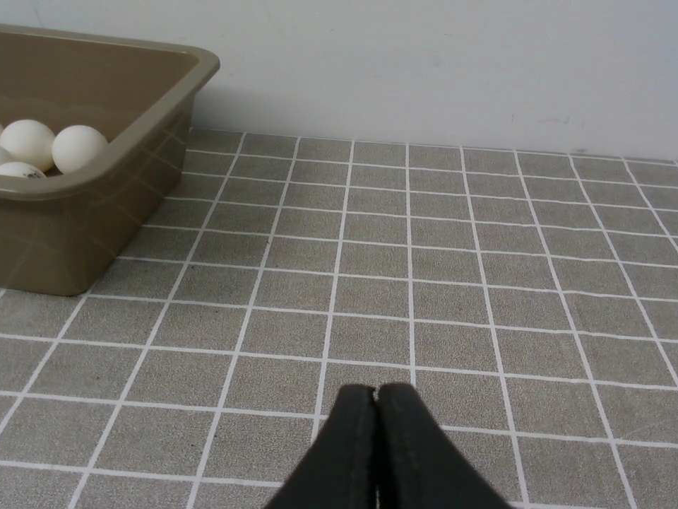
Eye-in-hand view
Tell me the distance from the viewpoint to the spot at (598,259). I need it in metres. 0.435 m
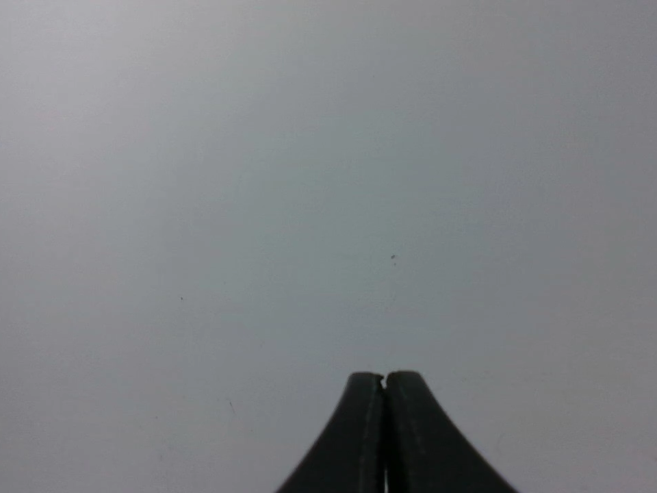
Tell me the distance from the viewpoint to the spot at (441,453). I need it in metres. 0.084 m
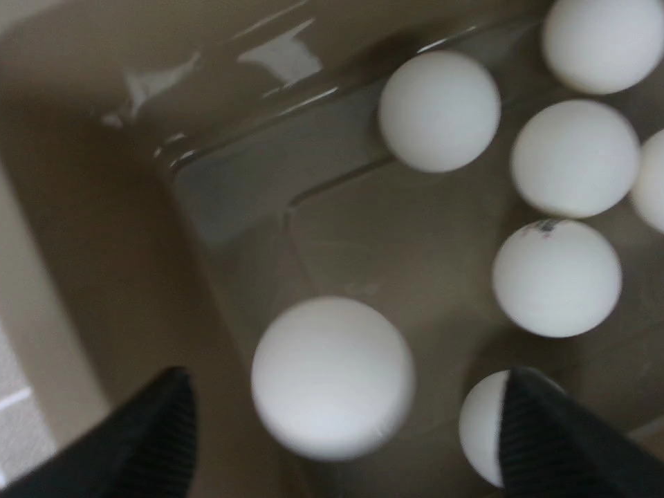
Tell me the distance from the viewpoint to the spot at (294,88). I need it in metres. 0.231 m
